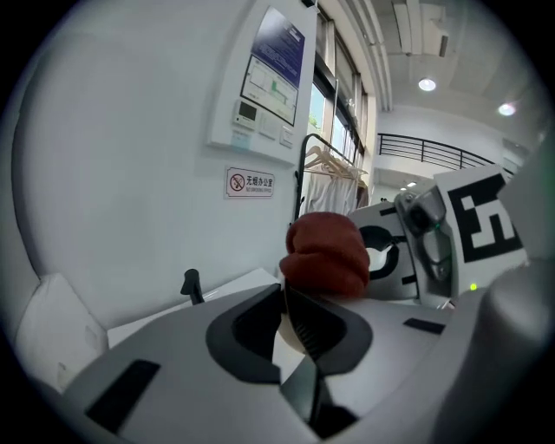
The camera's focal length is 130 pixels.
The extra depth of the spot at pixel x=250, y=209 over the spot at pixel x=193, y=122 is 0.261 m.
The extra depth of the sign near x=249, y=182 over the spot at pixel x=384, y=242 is 0.402 m.
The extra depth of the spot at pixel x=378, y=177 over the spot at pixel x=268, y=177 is 3.164 m.
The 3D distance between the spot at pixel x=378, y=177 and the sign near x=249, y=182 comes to 4.997 m.
